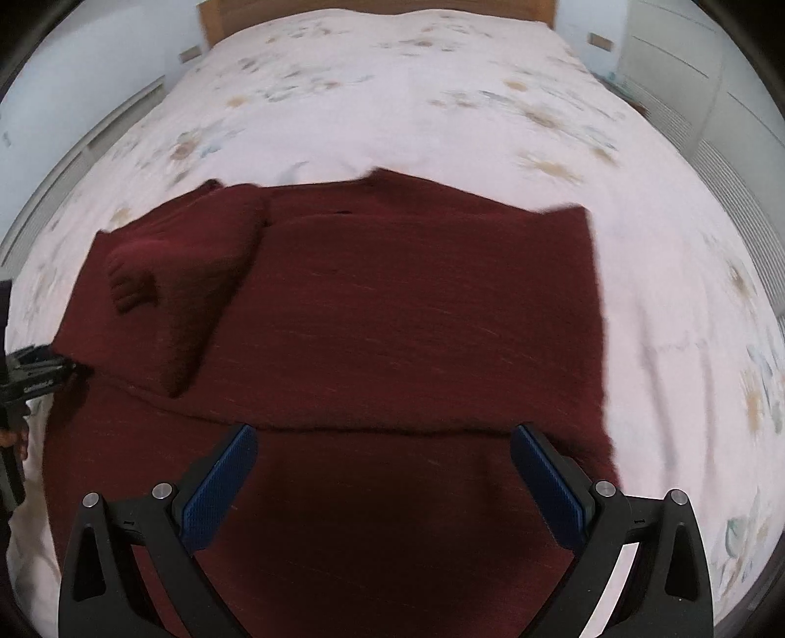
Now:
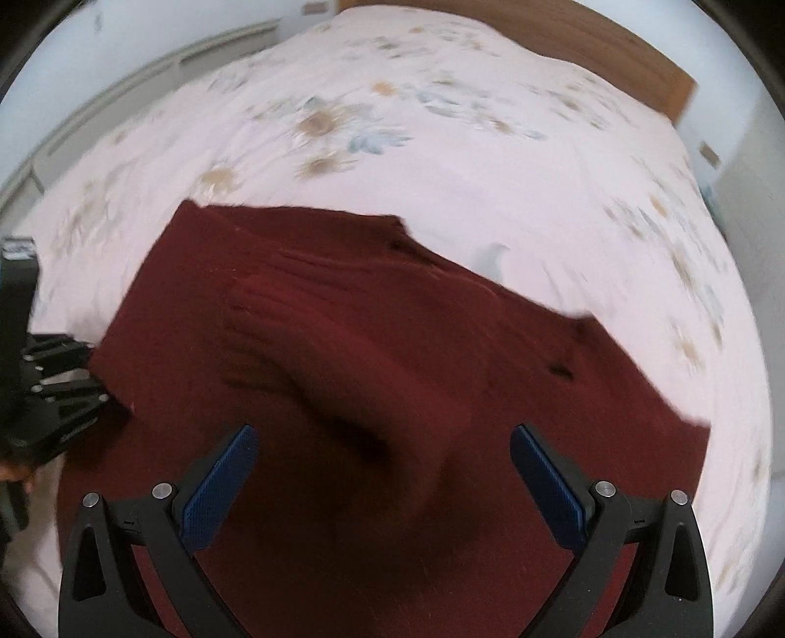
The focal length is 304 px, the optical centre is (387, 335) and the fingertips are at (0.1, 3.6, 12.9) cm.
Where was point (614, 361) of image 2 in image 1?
[413, 190]
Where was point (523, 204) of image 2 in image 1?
[332, 129]
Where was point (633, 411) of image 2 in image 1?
[445, 216]
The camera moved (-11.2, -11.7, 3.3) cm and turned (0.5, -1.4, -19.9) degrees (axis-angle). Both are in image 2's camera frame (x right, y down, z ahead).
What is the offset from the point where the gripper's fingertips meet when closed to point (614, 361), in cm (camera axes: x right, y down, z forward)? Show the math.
In image 1: (413, 190)
Lens distortion: too large to triangulate
Estimated depth ≈ 18.4 cm
Right of the camera ≈ 17.3 cm
Down from the camera ≈ 2.0 cm
From the fingertips = (right, down, depth) - fingertips = (17.3, 2.0, 18.4) - (0.1, 3.6, 12.9) = (17.2, -1.6, 5.5) cm
Between the fingers? no
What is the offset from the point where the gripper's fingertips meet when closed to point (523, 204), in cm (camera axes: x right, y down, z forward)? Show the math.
In image 1: (332, 129)
Lens distortion: too large to triangulate
Estimated depth ≈ 27.3 cm
Right of the camera ≈ 14.3 cm
Down from the camera ≈ -13.6 cm
From the fingertips = (right, down, depth) - fingertips = (14.3, -13.6, 27.3) - (0.1, 3.6, 12.9) = (14.2, -17.2, 14.4) cm
Between the fingers? no
